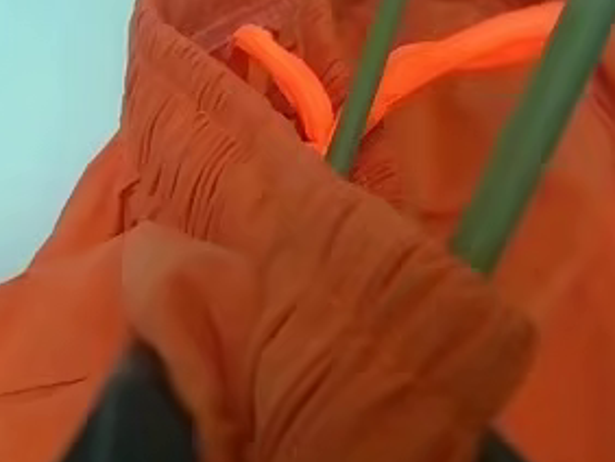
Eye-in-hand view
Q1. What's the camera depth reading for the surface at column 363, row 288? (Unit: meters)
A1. The camera is 0.063m from the surface at column 363, row 288.

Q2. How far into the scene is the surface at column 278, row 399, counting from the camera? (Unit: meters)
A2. It's roughly 0.062m from the lens.

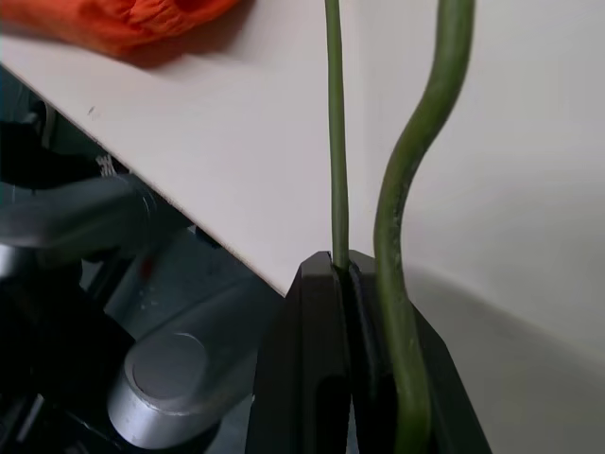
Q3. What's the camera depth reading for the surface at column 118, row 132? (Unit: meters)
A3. The camera is 0.187m from the surface at column 118, row 132.

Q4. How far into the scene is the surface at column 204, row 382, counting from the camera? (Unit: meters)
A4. It's roughly 0.295m from the lens.

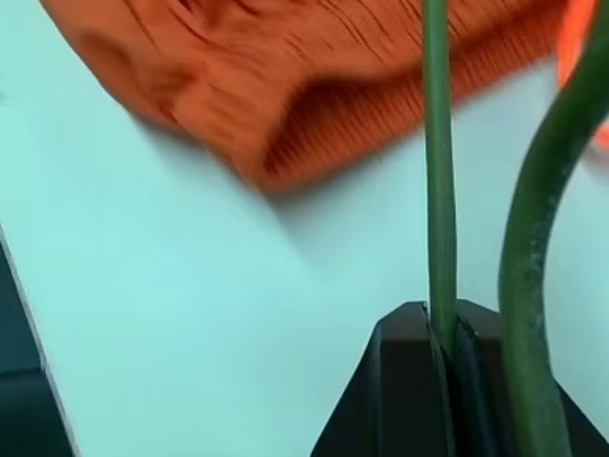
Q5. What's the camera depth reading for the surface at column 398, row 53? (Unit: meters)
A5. The camera is 0.140m from the surface at column 398, row 53.

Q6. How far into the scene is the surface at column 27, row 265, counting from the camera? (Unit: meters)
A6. It's roughly 0.158m from the lens.

